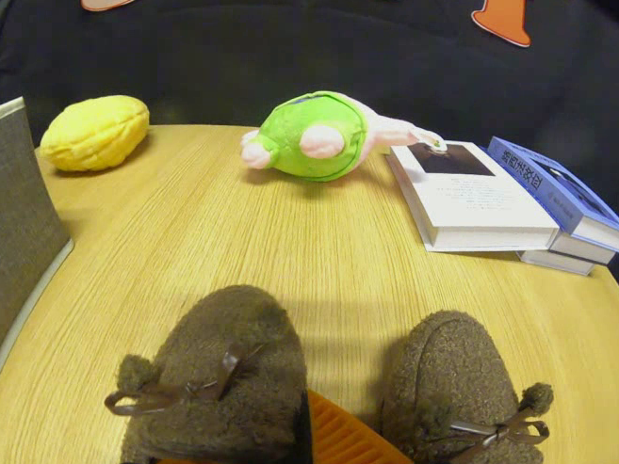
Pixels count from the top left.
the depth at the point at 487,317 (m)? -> Roughly 0.239 m
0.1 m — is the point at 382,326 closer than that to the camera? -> No
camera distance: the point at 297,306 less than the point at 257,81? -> Yes
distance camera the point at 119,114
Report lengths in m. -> Roughly 0.349 m
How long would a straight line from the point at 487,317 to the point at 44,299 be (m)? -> Roughly 0.407 m
